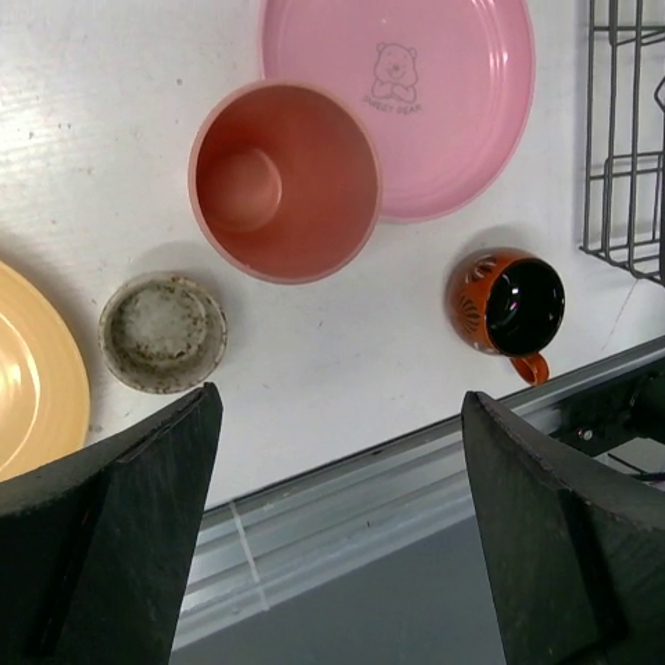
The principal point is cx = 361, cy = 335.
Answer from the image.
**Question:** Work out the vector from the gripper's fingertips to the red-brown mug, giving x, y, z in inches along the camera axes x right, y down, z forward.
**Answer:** 5.3, -1.6, 10.9

